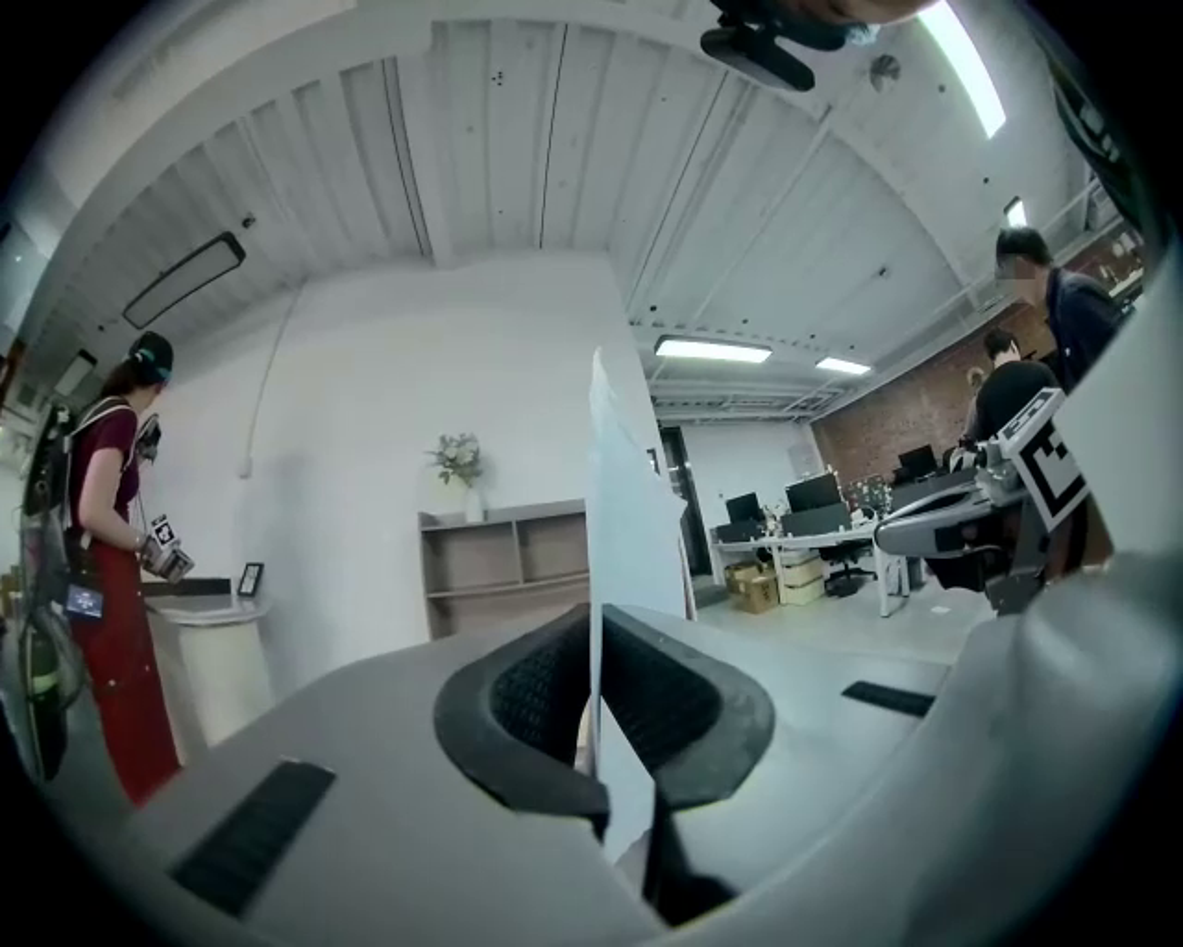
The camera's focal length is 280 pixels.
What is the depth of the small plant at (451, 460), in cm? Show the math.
True size ~ 15.6 cm
Opposite edges: (434, 462), (480, 458)
Size in the image = sqrt((480 - 434)**2 + (462 - 458)**2) = 46 px
Depth = focal length * true size / size in the image = 280 * 15.6 / 46 = 95.0 cm
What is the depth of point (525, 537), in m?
1.014
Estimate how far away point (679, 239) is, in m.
1.621
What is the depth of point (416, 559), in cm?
89.3
